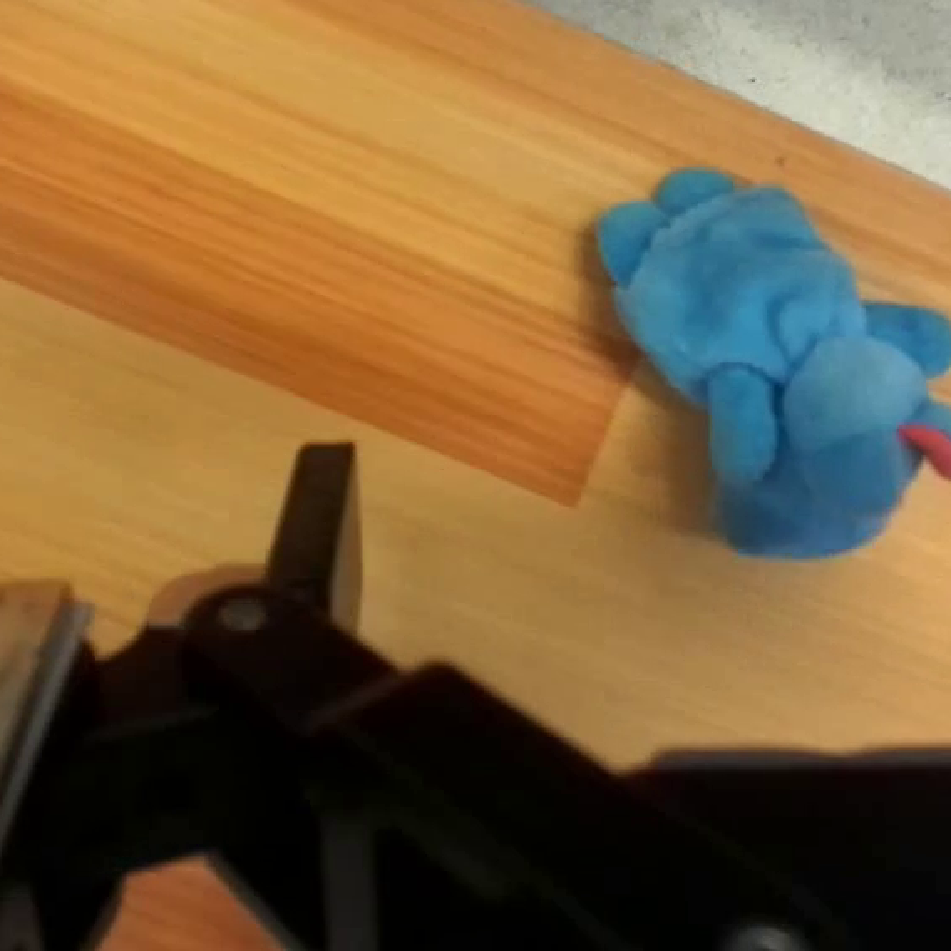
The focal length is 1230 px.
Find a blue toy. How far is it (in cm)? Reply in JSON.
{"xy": [767, 332], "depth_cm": 20.1}
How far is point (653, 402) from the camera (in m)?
0.219
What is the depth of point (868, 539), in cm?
20.3
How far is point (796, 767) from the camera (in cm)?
9.7
